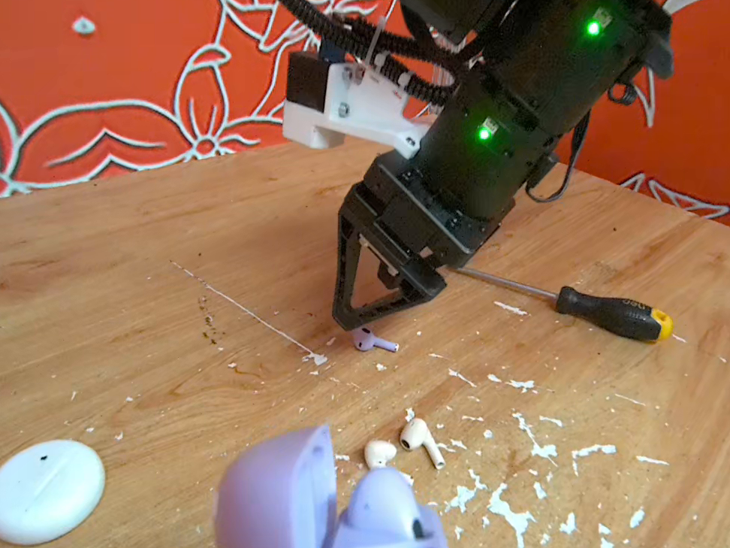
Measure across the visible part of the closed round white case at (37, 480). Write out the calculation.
Real size: about 4.6 cm
Edge pixels: (22, 450), (64, 534)
Size in pixels = sqrt((64 - 22)^2 + (534 - 450)^2) = 94 px
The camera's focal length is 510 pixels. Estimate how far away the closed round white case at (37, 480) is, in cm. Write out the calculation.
Distance = focal length * real size / size in pixels = 510 * 4.6 / 94 = 25.0 cm
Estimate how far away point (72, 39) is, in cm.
50.8
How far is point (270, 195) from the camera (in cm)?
55.6
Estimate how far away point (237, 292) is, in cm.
41.1
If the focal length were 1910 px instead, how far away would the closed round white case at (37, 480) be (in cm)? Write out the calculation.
Distance = focal length * real size / size in pixels = 1910 * 4.6 / 94 = 93.5 cm
